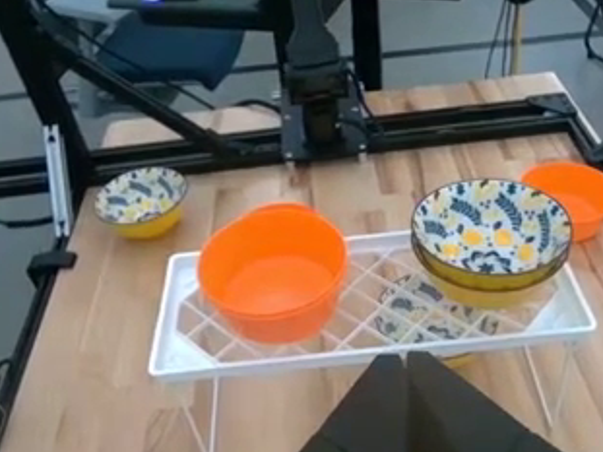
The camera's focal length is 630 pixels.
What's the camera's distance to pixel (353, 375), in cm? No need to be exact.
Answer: 64 cm
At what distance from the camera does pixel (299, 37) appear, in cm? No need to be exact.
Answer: 86 cm
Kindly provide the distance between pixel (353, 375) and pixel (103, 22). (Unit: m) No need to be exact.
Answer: 1.36 m
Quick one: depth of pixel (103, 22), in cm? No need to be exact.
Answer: 168 cm
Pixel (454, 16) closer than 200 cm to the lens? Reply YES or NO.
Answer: NO
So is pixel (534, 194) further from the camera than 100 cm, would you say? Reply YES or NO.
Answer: NO
